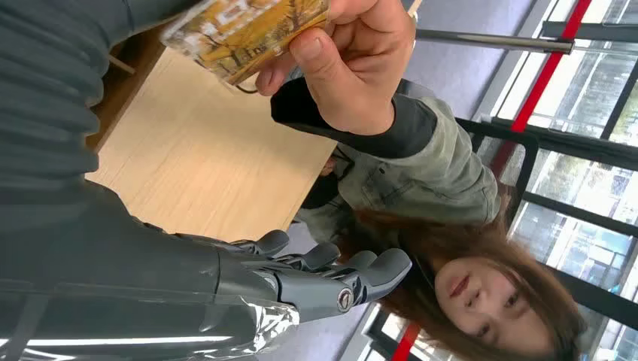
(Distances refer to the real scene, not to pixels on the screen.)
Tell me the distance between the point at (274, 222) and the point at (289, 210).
I'd say 39mm.
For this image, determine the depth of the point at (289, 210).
About 637mm.
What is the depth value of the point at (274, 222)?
About 619mm from the camera.
